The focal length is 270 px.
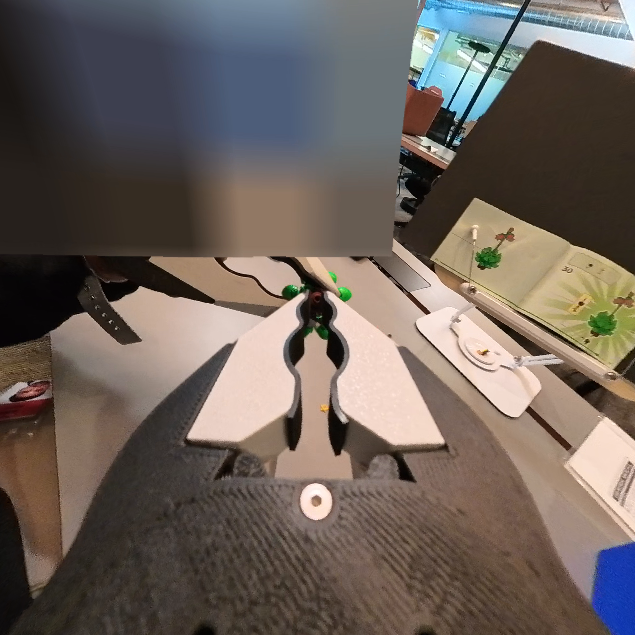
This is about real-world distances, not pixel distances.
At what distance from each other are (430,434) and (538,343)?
41.8 centimetres

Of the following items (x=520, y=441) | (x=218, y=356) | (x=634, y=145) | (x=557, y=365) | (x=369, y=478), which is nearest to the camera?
(x=369, y=478)

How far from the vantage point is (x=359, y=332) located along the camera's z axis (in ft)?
0.333

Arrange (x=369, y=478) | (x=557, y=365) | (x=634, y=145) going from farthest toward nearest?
1. (x=557, y=365)
2. (x=634, y=145)
3. (x=369, y=478)

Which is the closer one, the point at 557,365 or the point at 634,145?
the point at 634,145

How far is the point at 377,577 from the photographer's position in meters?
0.041

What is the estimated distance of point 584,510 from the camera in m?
0.353

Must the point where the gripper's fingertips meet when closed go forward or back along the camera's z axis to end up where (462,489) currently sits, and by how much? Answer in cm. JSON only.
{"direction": "back", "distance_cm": 9.7}

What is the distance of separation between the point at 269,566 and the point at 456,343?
0.556 metres

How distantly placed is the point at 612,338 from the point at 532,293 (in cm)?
9.9

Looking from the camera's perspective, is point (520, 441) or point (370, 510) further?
point (520, 441)

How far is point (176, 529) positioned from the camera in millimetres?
46

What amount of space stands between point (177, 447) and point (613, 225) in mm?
494

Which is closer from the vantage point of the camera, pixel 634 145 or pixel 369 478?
pixel 369 478

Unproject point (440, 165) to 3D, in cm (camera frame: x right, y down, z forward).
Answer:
(76.7, -94.9, 166.8)

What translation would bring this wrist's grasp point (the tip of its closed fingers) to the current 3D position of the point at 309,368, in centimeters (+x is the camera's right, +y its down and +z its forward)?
(-1.1, 8.7, 22.7)

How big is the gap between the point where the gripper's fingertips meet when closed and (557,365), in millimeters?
2417

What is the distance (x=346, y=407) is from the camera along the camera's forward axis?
7.2cm

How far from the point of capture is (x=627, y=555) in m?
0.286

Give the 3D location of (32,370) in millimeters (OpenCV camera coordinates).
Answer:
(-297, 56, 278)

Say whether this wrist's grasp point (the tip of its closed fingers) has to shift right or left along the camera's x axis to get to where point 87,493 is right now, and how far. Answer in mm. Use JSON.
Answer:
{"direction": "left", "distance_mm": 192}

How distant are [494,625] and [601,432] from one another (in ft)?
2.180

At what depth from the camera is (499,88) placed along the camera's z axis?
13.533ft

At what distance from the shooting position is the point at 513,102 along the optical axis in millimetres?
355

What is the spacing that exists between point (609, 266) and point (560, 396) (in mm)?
301

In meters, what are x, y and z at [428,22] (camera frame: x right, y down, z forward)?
(2.072, -5.483, 4.960)

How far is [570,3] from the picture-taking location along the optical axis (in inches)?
150.35
